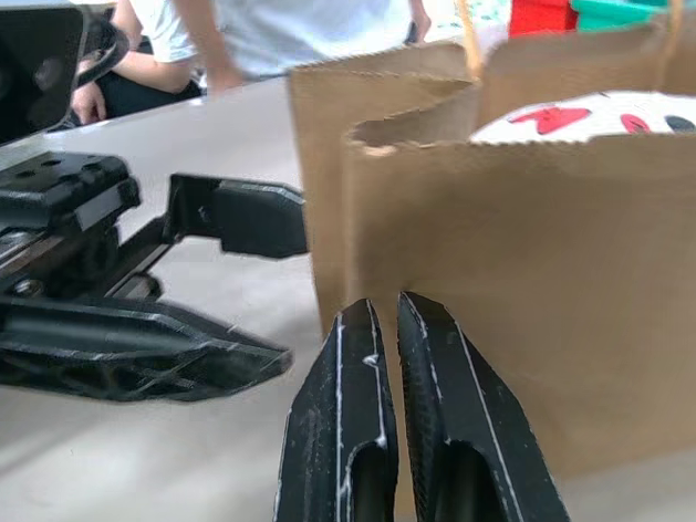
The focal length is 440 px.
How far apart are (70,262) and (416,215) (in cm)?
9.8

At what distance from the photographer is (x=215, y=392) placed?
0.342 ft

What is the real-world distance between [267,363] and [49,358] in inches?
1.90

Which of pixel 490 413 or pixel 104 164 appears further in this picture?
pixel 104 164

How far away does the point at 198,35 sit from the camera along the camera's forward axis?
749mm

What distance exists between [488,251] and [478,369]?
27 mm

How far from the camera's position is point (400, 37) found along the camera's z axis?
87.7cm

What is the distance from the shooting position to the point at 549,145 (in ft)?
0.243

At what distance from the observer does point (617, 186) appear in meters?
0.079

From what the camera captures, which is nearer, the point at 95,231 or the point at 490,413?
the point at 490,413

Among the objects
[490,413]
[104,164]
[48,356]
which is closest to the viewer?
[490,413]

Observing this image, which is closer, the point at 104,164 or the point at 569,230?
the point at 569,230

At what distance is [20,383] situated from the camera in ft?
0.342

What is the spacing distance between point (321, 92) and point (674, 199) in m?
0.083

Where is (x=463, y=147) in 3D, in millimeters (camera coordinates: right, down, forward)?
(20, -20, 75)

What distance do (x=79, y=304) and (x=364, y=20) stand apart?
2.878 feet

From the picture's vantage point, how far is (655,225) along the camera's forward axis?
8.5 cm

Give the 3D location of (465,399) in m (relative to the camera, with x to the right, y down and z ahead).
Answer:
(0.017, 0.020, 0.064)

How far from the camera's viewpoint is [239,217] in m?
0.157

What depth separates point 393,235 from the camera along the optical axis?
0.280 feet

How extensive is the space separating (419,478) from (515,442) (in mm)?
16

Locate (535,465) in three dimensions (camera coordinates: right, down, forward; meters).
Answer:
(0.025, 0.027, 0.058)

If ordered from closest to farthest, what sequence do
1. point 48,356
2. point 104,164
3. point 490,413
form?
1. point 490,413
2. point 48,356
3. point 104,164
